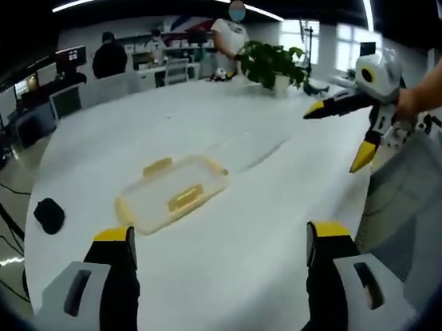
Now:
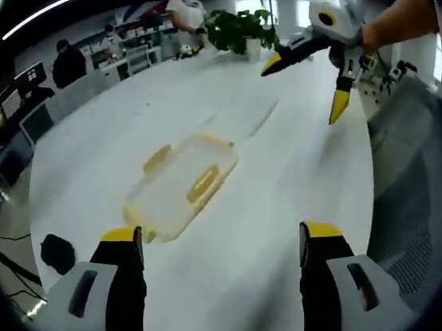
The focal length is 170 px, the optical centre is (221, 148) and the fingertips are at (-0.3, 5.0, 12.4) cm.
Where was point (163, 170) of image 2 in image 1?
[160, 177]
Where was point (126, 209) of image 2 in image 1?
[118, 201]
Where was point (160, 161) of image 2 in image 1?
[160, 169]
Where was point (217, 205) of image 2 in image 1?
[192, 219]
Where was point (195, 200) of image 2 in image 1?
[174, 209]
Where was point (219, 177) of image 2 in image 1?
[203, 197]
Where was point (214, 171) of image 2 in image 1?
[198, 189]
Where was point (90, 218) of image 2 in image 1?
[87, 198]
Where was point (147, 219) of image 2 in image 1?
[133, 214]
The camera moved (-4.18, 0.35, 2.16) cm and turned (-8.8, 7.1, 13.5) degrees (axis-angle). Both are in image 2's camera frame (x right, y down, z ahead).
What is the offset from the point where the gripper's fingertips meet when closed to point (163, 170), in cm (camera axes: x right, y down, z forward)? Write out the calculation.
Same point in image 1: (160, 177)
Lens distortion: small
Corrected for the turn = (160, 177) rotated by (8.8, -7.1, -13.5) degrees = (143, 168)
Disparity in x = 143 - 163 = -20 px
Pixels from centre = 143 - 221 = -78 px
Depth = (focal length × move right - pixels from centre × move ahead) / disparity = (170 × (-4.18) - (-78) × 2.16) / (-20) = (-710.6 - (-168.48)) / (-20) = -542.12 / (-20) = 27.1 cm
Right of the camera ≈ -9.7 cm
Down from the camera ≈ 3.7 cm
Offset = (right, down, depth) - fingertips = (-9.7, 3.7, 27.1) - (-0.3, 5.0, 12.4) = (-9.4, -1.3, 14.7) cm
Between the fingers? no
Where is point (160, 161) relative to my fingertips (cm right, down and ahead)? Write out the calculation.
Same point in image 1: (160, 169)
Lens distortion: small
Corrected for the turn = (160, 169) rotated by (8.8, -7.1, -13.5) degrees = (140, 160)
Disparity in x = 140 - 160 = -20 px
Pixels from centre = 140 - 221 = -81 px
Depth = (focal length × move right - pixels from centre × move ahead) / disparity = (170 × (-4.18) - (-81) × 2.16) / (-20) = (-710.6 - (-174.96)) / (-20) = -535.64 / (-20) = 26.8 cm
Right of the camera ≈ -10.0 cm
Down from the camera ≈ 2.2 cm
Offset = (right, down, depth) - fingertips = (-10.0, 2.2, 26.8) - (-0.3, 5.0, 12.4) = (-9.7, -2.8, 14.4) cm
Between the fingers? no
